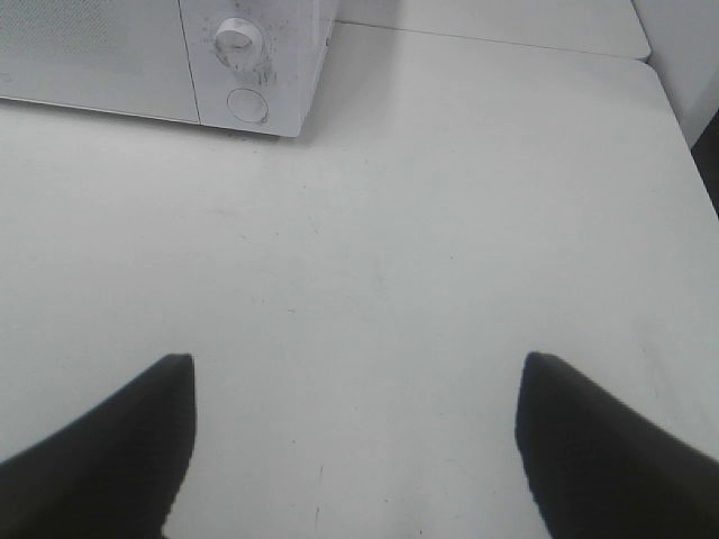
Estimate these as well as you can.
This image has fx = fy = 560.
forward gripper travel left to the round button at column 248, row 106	40.8 centimetres.
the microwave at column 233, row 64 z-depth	44.5 centimetres.
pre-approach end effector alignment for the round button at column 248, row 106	Left: 8.9 centimetres, up: 1.3 centimetres.
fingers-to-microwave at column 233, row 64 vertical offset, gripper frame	Up: 4.9 centimetres.
